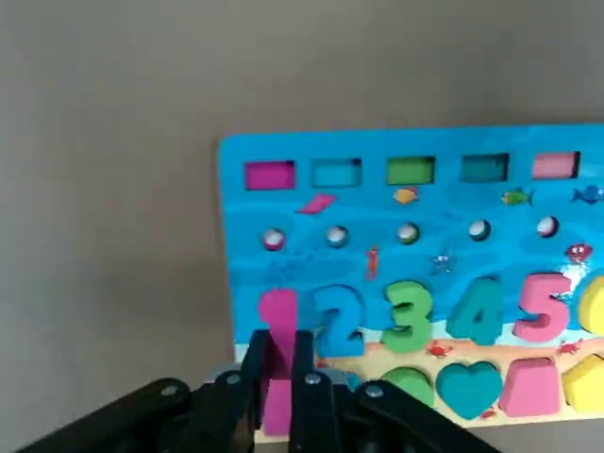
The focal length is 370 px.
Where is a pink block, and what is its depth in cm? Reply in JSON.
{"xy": [531, 389], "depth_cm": 21.6}
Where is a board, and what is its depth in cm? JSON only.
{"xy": [437, 255], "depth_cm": 19.9}
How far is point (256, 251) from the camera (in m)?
0.193
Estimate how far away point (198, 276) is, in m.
0.200
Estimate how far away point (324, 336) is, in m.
0.201
